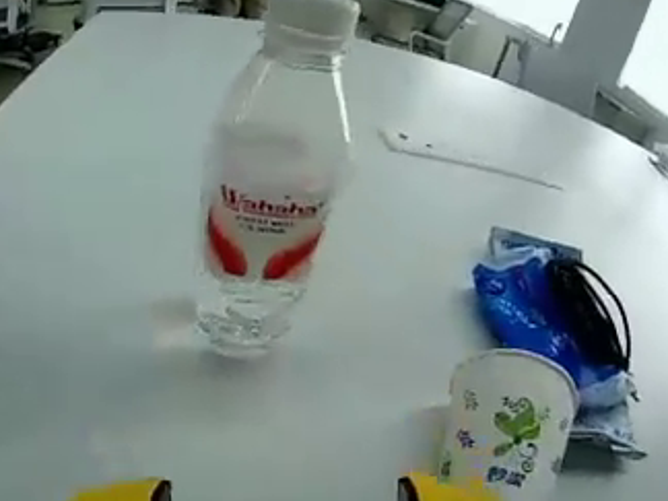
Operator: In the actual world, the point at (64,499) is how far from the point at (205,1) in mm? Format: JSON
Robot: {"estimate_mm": 3092}
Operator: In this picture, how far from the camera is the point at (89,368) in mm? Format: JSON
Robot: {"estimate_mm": 189}
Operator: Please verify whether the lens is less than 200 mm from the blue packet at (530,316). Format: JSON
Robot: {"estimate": false}
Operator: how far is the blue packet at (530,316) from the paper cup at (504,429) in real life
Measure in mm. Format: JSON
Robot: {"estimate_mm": 141}
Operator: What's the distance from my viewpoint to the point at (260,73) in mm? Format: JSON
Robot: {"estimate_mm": 139}
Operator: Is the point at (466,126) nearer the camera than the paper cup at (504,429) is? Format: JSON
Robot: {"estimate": false}
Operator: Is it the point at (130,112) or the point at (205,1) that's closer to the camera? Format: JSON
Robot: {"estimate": "point at (130,112)"}
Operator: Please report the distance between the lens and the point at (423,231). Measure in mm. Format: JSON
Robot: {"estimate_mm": 369}
